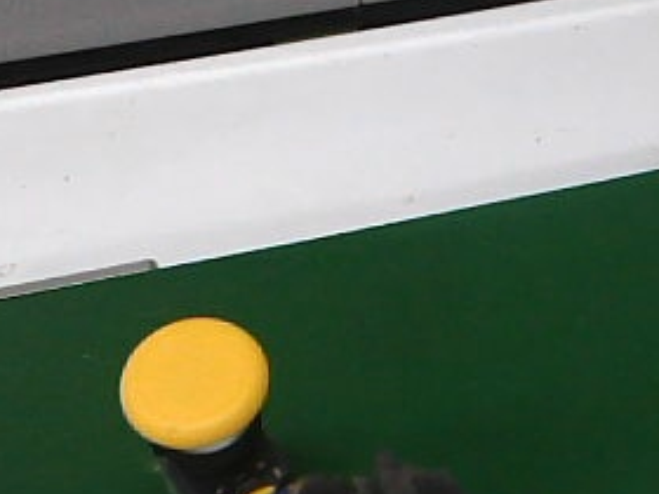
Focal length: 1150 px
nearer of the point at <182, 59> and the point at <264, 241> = The point at <264, 241>
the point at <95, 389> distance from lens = 0.382m
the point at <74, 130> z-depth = 0.555m
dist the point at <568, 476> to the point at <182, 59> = 0.324m
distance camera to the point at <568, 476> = 0.347m
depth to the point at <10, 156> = 0.548m
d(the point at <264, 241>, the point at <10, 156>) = 0.134m
